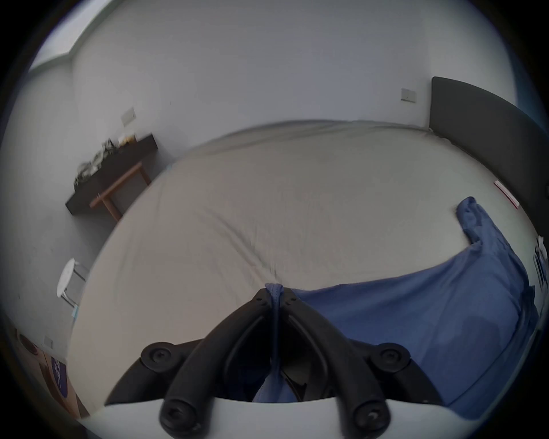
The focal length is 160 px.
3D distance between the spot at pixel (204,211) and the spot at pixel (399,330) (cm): 46
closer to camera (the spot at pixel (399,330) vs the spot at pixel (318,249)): spot at pixel (399,330)
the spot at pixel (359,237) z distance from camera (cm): 26
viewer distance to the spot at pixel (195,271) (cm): 26
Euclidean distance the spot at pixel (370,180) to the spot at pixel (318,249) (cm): 27
